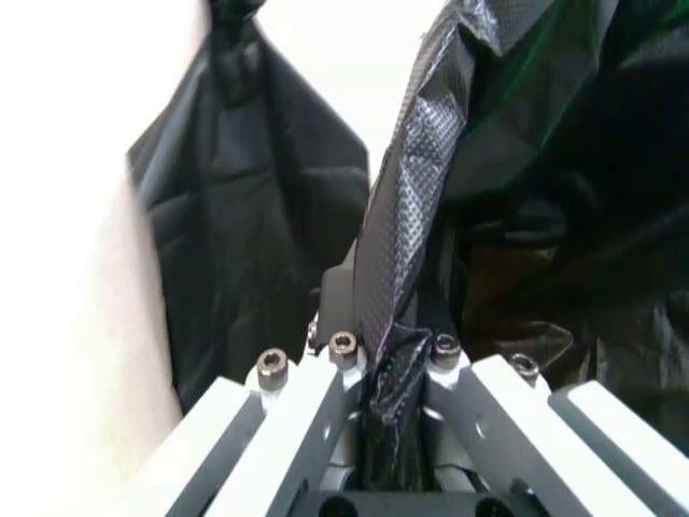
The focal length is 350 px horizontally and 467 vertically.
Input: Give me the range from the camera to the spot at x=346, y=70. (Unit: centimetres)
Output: 50.1 centimetres.
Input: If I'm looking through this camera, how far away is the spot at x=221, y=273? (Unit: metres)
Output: 0.380 metres.
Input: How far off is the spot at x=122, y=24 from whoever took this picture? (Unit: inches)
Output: 12.2 inches.
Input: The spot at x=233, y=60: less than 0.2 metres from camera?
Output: No.
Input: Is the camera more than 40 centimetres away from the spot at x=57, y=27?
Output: No.
